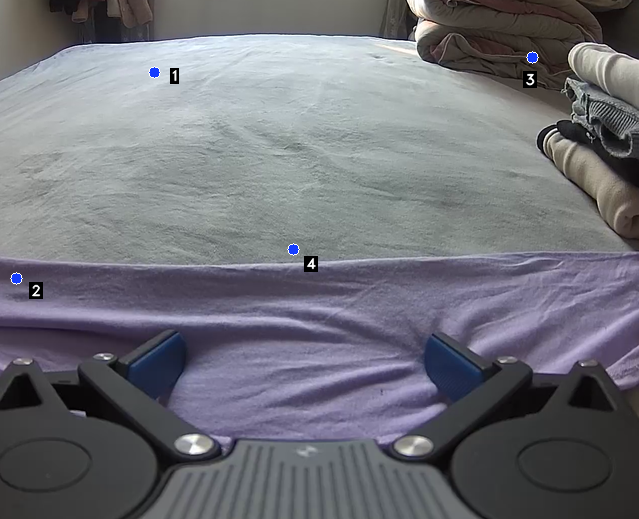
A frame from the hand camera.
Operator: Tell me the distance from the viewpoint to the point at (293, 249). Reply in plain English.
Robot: 8.1 inches from the camera.
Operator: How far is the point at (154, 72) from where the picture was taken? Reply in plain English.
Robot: Roughly 24.8 inches.
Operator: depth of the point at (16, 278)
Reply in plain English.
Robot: It's roughly 6.5 inches from the lens.
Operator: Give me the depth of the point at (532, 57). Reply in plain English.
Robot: 28.4 inches or so.
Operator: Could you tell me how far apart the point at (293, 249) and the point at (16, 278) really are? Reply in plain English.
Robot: Approximately 6.5 inches.
